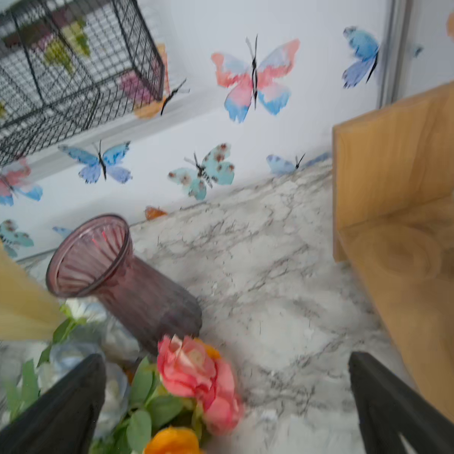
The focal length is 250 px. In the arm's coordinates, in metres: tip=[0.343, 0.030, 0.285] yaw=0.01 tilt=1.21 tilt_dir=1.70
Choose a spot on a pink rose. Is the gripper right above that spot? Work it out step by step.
Pink rose: pixel (194, 366)
Spot straight below the gripper: (296, 438)
Offset right in the image ≈ -0.093 m
Offset up in the image ≈ 0.054 m
Image right, in the arm's axes = (cos(yaw), sin(yaw)) = (cos(0.01), sin(0.01)) = (1.000, 0.010)
Image up, in the arm's axes = (-sin(yaw), cos(yaw)) = (-0.010, 1.000)
Move = offset right · image right + offset up · image up = -0.093 · (1.000, 0.010) + 0.054 · (-0.010, 1.000) = (-0.094, 0.053) m
Goal = tip + move = (0.343, 0.030) + (-0.094, 0.053) = (0.249, 0.083) m
Length of the move = √((-0.094)² + 0.053²) = 0.108 m
Lined up (within 0.02 m)? 0.108 ≥ 0.02, so no
